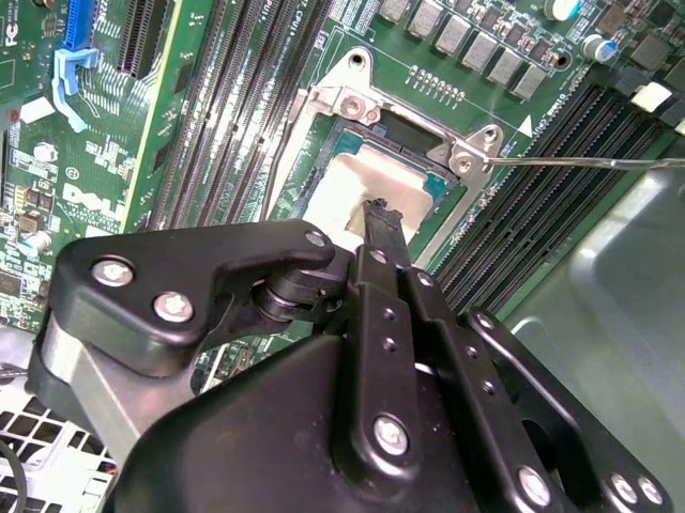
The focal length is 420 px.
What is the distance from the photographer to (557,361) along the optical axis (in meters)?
0.17

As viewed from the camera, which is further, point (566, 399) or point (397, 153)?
point (397, 153)

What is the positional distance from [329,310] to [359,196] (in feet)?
0.20

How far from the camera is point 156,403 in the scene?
6.6cm

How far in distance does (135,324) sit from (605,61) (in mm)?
157

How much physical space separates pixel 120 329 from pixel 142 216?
10.6cm

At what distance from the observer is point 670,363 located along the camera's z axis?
132 mm

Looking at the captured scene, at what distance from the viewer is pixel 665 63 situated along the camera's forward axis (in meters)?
0.14

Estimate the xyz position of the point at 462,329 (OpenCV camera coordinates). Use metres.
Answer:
(0.030, 0.019, 0.104)

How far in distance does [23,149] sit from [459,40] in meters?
0.16

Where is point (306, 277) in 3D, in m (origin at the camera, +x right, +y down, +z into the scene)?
(-0.009, 0.006, 0.108)

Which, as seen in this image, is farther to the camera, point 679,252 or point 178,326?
point 679,252

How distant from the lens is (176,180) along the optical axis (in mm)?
163

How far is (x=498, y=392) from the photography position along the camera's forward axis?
0.09 meters

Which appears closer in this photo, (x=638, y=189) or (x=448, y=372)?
(x=448, y=372)

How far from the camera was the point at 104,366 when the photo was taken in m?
0.07

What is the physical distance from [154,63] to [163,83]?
3.1 cm

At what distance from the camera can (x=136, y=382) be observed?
0.222 feet

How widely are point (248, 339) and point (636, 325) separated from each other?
0.545 feet

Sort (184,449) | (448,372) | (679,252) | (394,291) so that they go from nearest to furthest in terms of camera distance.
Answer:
(184,449)
(448,372)
(394,291)
(679,252)

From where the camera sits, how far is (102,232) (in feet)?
0.59

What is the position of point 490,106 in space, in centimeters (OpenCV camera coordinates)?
(5.3, -5.3, 15.0)

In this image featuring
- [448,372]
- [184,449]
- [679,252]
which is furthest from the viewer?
[679,252]
